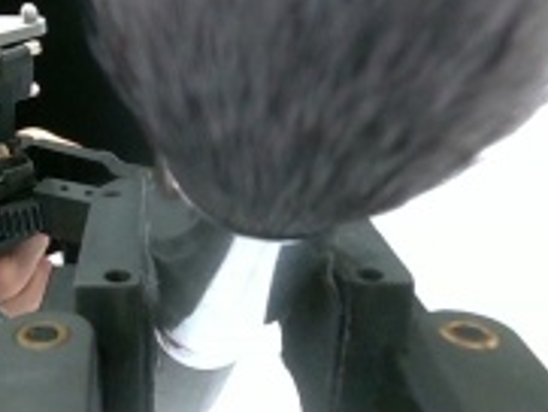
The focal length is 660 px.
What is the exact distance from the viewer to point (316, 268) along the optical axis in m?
0.083

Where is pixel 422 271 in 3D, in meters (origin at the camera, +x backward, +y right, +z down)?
(-0.361, 0.074, 0.033)

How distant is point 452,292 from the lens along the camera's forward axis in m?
0.339

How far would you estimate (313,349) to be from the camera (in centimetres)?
8.4

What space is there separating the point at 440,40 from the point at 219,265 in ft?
0.118

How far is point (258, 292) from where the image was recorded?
0.082 metres

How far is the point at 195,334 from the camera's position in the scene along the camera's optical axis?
0.296ft

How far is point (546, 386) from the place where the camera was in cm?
6.8

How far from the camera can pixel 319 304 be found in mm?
82

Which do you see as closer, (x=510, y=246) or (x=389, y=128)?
(x=389, y=128)

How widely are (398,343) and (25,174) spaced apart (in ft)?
0.628

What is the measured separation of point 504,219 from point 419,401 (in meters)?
0.330

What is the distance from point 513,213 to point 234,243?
339 millimetres

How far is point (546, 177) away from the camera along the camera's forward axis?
1.341 ft

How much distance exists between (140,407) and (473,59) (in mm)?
56

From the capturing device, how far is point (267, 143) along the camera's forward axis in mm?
59

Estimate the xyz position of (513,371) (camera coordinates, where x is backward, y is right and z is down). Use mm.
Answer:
(-71, 23, 16)

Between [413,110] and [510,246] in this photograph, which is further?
[510,246]

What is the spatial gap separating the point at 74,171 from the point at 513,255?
0.223 m

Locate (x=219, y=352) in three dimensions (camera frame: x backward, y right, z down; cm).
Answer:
(-9.3, -0.8, 2.1)
